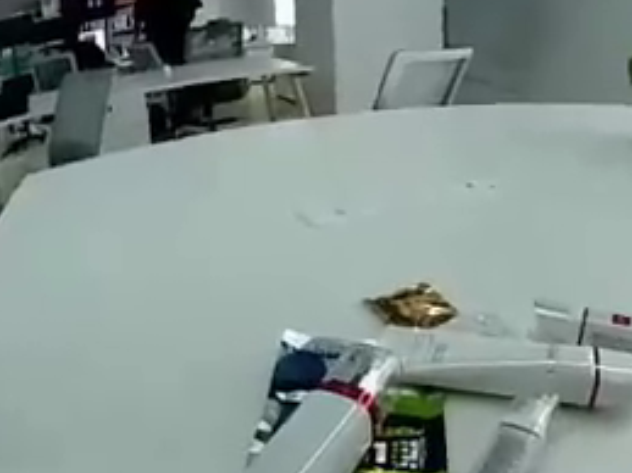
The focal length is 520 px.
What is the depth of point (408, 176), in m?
0.739
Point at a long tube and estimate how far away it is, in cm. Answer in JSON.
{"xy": [525, 371], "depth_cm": 32.3}
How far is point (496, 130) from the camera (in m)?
1.005
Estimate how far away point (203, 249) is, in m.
0.550
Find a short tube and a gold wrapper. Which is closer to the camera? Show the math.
Short tube: pixel (608, 332), depth ≈ 35.3 cm
Gold wrapper: pixel (416, 301), depth ≈ 44.3 cm
Depths: 35.3 < 44.3
Closer to the camera: short tube
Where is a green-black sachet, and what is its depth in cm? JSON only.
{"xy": [394, 462], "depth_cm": 29.1}
